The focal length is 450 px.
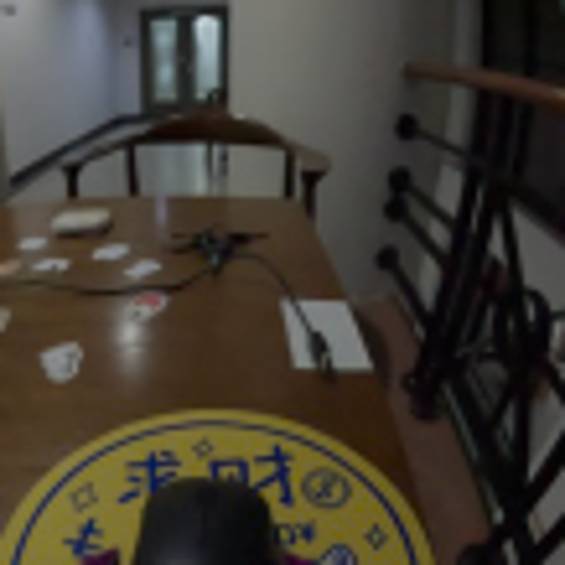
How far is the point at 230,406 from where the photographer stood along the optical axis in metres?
0.280

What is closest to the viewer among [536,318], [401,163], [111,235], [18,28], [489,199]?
[111,235]

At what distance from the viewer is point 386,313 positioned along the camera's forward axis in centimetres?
167.6

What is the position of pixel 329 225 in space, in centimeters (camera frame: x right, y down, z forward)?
(16.5, -20.3, 157.5)

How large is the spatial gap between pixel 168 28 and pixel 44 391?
271.99 inches

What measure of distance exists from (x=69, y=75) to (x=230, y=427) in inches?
213.02

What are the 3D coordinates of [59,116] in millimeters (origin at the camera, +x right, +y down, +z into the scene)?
(-2269, -1955, 4310)

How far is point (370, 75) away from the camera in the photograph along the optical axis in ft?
4.323

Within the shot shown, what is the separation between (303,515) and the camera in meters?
0.210

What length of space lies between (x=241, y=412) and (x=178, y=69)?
685.1 centimetres

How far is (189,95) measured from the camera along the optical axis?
6333mm

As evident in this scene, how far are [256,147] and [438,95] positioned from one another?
0.727m

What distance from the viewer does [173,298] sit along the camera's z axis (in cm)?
39.7

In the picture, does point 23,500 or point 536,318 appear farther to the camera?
point 536,318

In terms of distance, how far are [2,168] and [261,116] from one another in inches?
108.89

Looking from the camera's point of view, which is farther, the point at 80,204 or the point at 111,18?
the point at 111,18

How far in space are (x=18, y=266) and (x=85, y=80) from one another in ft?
18.277

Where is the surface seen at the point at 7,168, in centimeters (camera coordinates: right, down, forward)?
(-221.0, -110.1, 325.7)

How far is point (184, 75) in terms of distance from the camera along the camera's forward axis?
6.165m

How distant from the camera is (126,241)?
1.681 ft

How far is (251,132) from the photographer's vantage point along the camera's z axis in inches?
50.35

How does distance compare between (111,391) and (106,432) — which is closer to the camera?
(106,432)

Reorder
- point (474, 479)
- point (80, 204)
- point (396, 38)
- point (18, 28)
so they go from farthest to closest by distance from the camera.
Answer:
point (18, 28) > point (396, 38) > point (474, 479) > point (80, 204)
